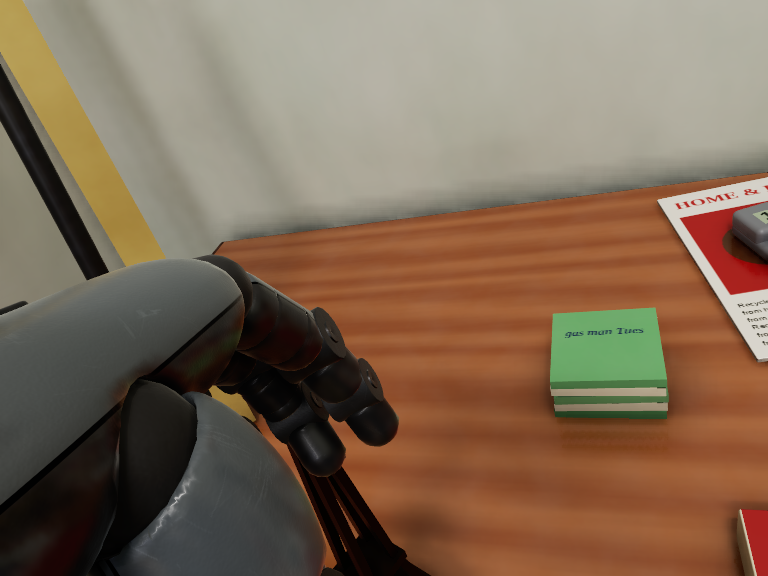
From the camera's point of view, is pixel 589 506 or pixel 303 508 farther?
pixel 589 506

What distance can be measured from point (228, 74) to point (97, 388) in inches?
33.60

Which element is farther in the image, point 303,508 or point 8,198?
point 8,198

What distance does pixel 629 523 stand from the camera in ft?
1.39

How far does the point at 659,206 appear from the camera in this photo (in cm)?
72.7

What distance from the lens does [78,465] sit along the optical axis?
0.07 metres

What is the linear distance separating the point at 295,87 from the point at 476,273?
0.37 m

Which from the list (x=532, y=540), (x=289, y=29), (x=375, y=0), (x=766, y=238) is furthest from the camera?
(x=289, y=29)

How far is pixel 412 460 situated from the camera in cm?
52.3

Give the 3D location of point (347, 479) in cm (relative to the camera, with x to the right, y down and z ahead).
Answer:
(-1.8, 9.5, 29.5)

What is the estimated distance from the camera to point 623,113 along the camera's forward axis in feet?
2.45

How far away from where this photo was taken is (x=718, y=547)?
1.292ft

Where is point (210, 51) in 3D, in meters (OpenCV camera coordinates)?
(-0.243, -0.331, 0.831)

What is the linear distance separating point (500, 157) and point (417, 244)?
166mm

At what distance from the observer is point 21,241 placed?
36.30 inches

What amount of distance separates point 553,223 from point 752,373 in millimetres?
324

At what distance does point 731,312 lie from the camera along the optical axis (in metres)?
0.55

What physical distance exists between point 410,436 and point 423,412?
0.03 meters

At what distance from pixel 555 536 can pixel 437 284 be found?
1.167ft

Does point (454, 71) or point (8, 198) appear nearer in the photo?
point (454, 71)

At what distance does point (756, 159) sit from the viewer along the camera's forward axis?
740 millimetres

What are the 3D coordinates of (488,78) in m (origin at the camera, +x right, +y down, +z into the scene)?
(0.134, -0.268, 0.760)

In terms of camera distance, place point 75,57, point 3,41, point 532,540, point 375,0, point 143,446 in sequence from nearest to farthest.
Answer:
point 143,446
point 532,540
point 3,41
point 375,0
point 75,57
